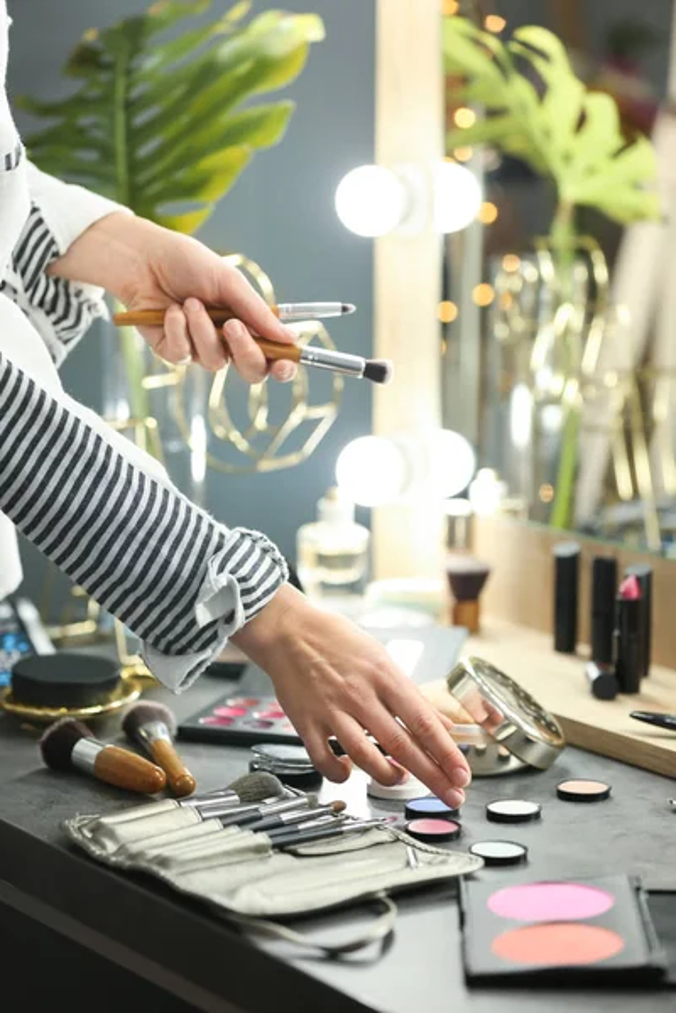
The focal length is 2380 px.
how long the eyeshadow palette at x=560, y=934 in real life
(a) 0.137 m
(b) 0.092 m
b
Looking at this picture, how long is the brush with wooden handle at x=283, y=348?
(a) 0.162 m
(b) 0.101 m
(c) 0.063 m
a
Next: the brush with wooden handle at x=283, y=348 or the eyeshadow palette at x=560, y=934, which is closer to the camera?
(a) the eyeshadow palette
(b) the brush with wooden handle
a
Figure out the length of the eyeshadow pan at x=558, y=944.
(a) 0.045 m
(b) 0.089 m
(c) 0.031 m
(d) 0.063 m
d
